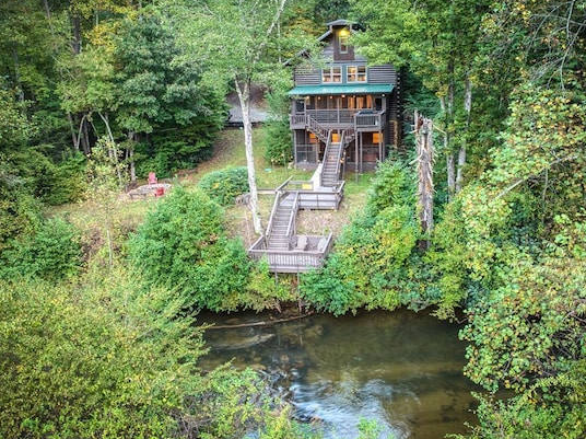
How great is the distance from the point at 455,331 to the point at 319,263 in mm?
5647

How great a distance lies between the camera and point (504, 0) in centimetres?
1120

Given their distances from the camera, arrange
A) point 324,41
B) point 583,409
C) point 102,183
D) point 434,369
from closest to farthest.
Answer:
point 583,409 < point 434,369 < point 102,183 < point 324,41

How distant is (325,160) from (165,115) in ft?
30.9

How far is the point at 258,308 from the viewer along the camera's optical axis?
2061 cm

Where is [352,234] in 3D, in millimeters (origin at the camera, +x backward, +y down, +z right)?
(-20494, 619, 2400)

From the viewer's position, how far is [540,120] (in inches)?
400

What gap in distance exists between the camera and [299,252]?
20.2 meters

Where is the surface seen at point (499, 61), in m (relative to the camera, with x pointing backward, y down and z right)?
(-13.02, -4.03, 5.28)

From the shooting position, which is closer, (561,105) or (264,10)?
(561,105)

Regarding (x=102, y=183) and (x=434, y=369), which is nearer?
(x=434, y=369)

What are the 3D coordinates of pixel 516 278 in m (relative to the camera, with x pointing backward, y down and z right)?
(-9.78, 1.14, 4.31)

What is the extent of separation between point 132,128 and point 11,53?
711 centimetres

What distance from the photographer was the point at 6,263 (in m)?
20.8

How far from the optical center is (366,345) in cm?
1830

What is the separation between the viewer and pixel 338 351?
18039mm

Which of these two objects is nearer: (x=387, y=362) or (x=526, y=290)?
(x=526, y=290)

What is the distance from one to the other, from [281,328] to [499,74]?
463 inches

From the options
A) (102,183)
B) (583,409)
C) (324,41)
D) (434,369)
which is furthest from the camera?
(324,41)

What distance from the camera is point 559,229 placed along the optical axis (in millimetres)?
11783

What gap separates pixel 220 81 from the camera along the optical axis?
21.4 meters

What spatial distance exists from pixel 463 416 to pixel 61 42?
26.5m

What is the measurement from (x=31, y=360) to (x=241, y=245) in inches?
447
